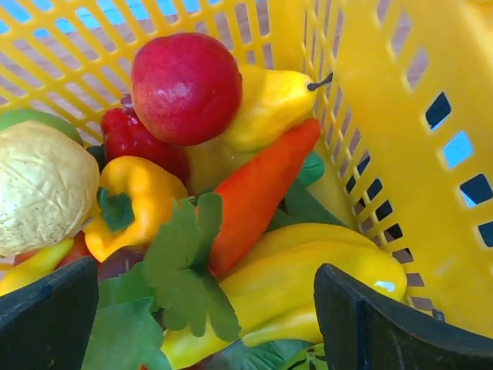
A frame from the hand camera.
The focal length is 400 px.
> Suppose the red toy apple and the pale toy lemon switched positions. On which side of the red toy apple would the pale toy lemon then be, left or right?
right
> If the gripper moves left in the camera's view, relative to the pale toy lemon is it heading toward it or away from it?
toward it
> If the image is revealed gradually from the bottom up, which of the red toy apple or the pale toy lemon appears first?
the pale toy lemon
